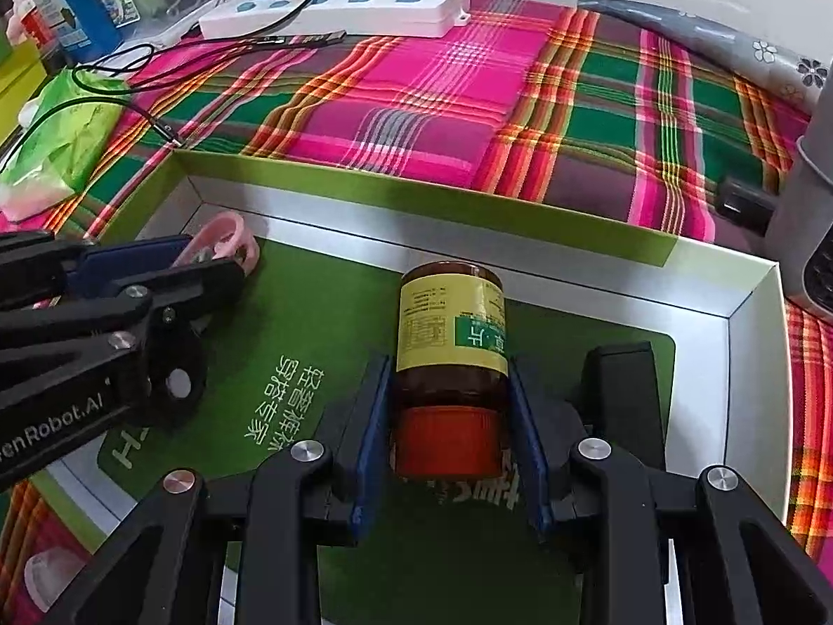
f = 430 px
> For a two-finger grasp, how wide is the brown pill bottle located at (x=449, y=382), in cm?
It measures about 2.7 cm.
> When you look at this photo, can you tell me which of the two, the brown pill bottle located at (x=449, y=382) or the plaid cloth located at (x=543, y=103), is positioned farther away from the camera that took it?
The plaid cloth, by depth.
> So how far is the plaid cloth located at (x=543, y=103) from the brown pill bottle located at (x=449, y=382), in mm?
About 179 mm apart.
